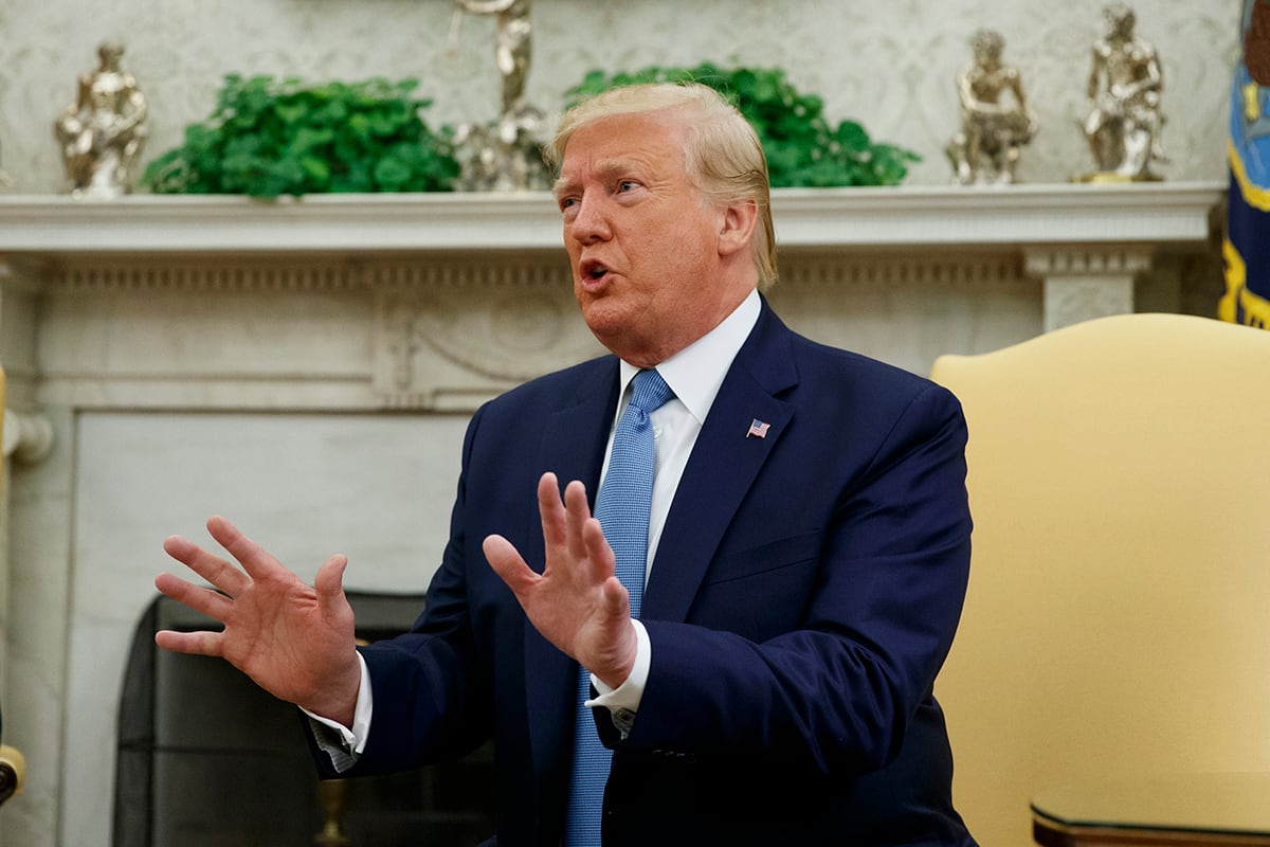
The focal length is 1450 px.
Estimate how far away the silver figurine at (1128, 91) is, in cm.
318.2
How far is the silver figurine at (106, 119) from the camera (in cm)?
343.8
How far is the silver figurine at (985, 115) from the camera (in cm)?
323.6
